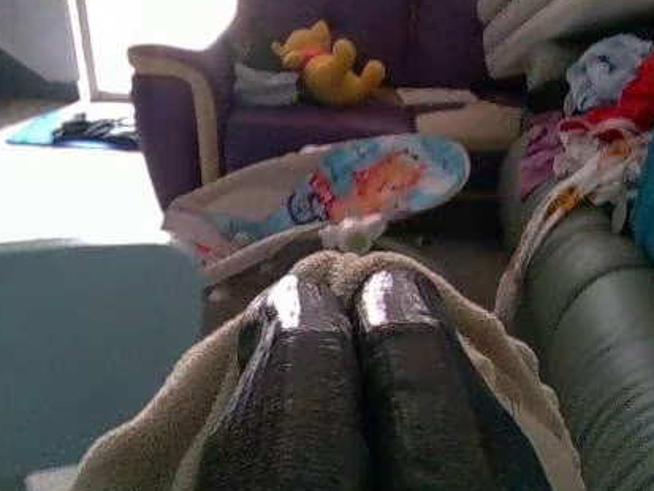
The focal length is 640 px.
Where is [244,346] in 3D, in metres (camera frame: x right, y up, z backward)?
(-0.011, -0.013, -0.085)

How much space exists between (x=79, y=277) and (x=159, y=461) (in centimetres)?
39.7

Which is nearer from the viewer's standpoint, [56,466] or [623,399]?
[56,466]

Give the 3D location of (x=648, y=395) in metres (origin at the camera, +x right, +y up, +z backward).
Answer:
(0.322, -0.150, -0.661)

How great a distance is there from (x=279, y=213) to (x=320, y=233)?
27.9 cm

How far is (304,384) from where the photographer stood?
0.212ft

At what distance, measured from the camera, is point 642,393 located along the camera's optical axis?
0.670m

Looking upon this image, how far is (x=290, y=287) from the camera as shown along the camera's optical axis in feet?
0.299

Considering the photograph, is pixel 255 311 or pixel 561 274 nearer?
pixel 255 311

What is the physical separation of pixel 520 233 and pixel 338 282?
3.433ft

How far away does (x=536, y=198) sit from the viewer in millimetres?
1077

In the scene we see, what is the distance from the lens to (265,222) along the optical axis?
1397mm

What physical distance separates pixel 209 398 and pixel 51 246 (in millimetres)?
394

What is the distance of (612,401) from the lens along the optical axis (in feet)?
2.301

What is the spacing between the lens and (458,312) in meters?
0.122

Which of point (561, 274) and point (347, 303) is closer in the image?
point (347, 303)

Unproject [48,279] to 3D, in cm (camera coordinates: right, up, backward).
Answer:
(-19.8, -2.4, -45.1)

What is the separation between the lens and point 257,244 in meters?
1.153

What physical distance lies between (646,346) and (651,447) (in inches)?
5.14

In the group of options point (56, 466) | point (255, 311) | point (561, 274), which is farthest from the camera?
point (561, 274)

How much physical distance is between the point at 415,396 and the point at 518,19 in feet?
5.002

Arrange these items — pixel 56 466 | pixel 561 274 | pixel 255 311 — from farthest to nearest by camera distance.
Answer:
pixel 561 274
pixel 56 466
pixel 255 311

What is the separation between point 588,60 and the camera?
1.183 metres
